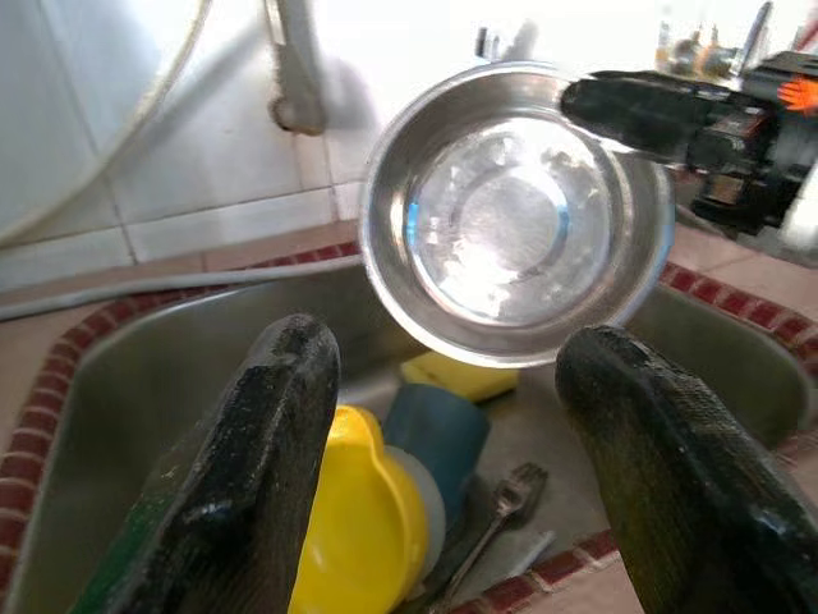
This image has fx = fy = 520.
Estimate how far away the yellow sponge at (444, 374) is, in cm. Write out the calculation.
Actual span ≈ 10.7 cm
Endpoints: (402, 365), (511, 389)
Apparent span = sqrt((511 - 402)^2 + (389 - 365)^2) = 112 px
Distance = focal length * actual span / apparent span = 520 * 10.7 / 112 = 49.7 cm
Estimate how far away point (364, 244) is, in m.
0.252
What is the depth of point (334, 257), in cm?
44.6
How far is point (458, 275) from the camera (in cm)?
27.0
